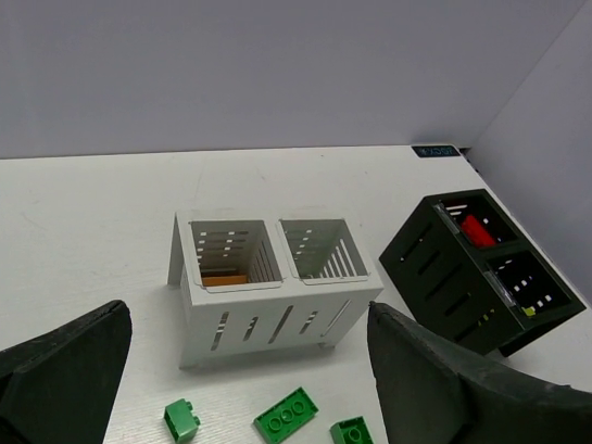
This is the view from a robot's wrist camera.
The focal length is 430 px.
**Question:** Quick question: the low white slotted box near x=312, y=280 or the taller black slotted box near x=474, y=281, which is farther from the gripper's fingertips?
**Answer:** The taller black slotted box

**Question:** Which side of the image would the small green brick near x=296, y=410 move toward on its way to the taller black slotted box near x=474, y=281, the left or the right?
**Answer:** Right

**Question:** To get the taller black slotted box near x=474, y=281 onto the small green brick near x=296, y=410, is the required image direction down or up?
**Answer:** Down

